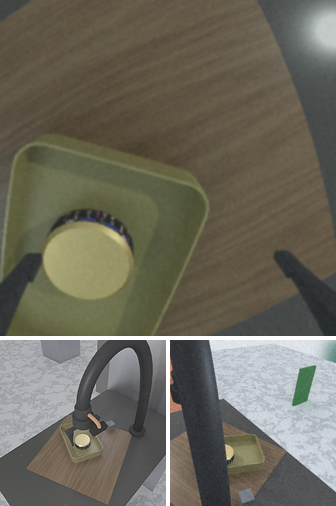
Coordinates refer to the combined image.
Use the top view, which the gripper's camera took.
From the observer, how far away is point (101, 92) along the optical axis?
0.25m

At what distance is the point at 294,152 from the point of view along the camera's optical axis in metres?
0.28

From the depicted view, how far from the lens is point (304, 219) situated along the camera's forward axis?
30.7 centimetres

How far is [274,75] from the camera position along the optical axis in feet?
0.86

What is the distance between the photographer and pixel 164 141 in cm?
26.7

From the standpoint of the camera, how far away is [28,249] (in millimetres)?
280

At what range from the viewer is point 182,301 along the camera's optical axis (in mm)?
320

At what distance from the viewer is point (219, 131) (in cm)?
27.0

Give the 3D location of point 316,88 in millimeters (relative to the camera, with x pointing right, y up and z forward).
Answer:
(145, 79, 271)

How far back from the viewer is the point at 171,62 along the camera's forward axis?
9.81 inches
